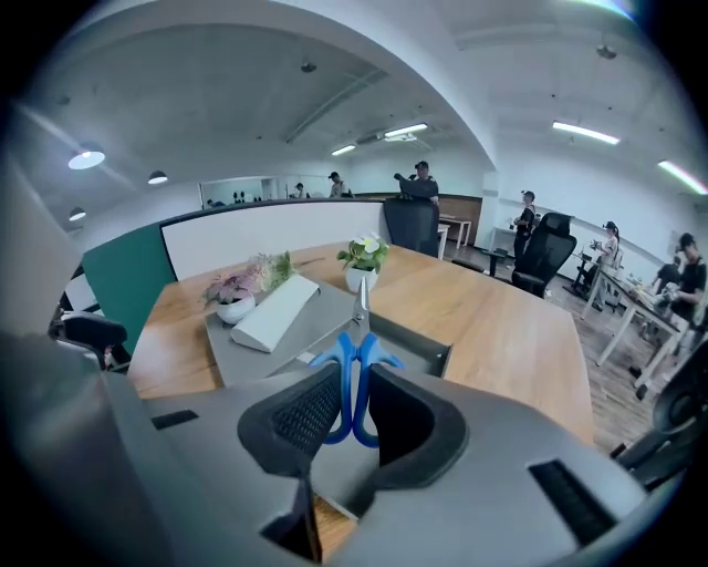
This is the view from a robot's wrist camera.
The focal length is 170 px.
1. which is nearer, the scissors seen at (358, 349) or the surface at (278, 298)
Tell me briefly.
Looks like the scissors seen at (358, 349).
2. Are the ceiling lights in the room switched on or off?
The ceiling lights are switched on.
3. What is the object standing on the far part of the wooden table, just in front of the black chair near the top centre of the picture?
It is a small potted plant with green leaves and a pale flower, in a white pot.
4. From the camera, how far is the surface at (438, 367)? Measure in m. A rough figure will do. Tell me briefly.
Its depth is about 0.22 m.
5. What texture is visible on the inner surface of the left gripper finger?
The inner surface of the left gripper finger has a fine, mesh-like texture of small repeated marks.
